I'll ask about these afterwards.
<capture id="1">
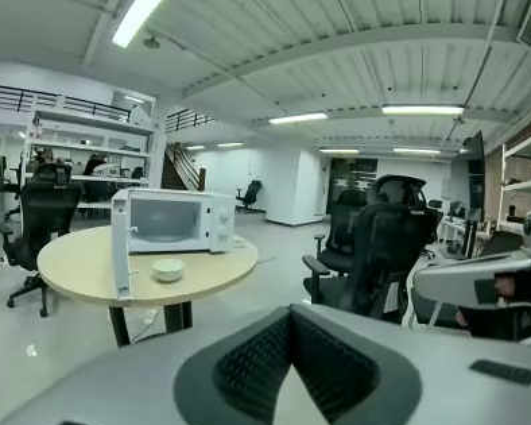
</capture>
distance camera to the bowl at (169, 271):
0.58 meters
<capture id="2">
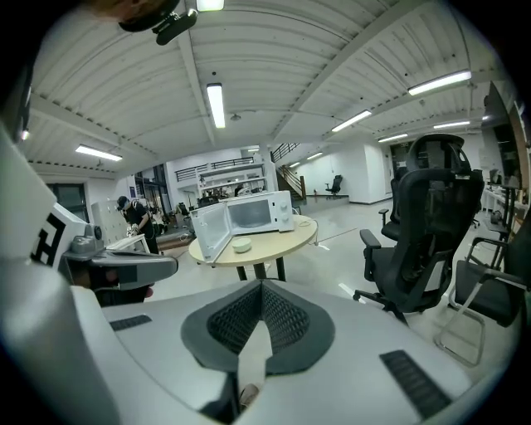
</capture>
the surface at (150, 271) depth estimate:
0.12 meters
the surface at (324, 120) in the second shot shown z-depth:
2.93 meters
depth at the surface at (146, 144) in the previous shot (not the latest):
3.55 meters
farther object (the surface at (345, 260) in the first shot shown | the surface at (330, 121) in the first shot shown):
the surface at (330, 121) in the first shot shown
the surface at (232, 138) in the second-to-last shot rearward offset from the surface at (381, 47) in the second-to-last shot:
3.98 meters
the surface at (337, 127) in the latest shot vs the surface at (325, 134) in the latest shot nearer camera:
the surface at (337, 127) in the latest shot
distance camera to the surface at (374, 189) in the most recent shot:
3.99 meters
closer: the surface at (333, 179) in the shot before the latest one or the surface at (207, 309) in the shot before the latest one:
the surface at (207, 309) in the shot before the latest one
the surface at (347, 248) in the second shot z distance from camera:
1.78 meters
